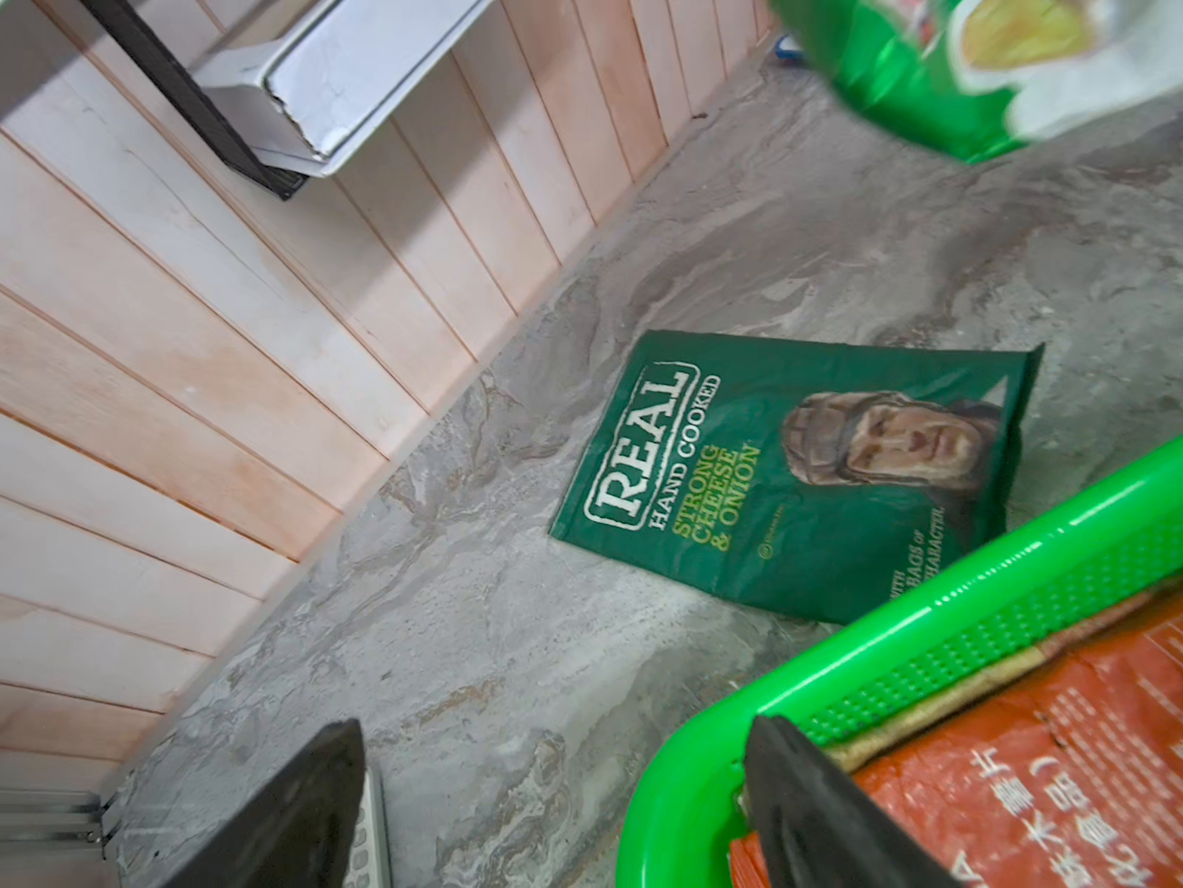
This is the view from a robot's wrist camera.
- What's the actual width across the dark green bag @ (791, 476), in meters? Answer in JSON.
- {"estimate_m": 0.181}
